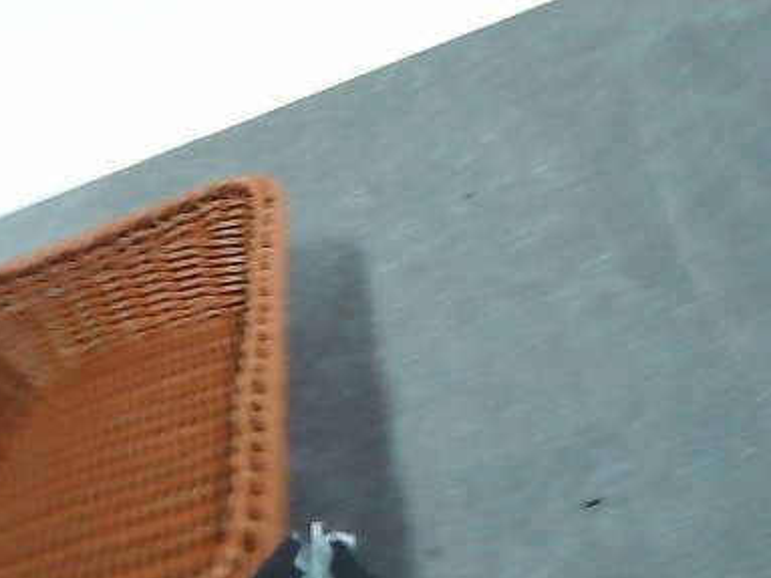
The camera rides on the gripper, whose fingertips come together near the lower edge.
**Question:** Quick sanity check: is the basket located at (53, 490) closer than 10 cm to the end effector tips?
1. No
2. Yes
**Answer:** 1.

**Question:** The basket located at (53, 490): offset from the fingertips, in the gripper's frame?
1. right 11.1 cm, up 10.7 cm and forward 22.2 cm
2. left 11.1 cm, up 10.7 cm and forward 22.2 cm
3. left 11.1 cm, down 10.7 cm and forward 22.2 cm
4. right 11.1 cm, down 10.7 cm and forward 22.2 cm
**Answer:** 3.

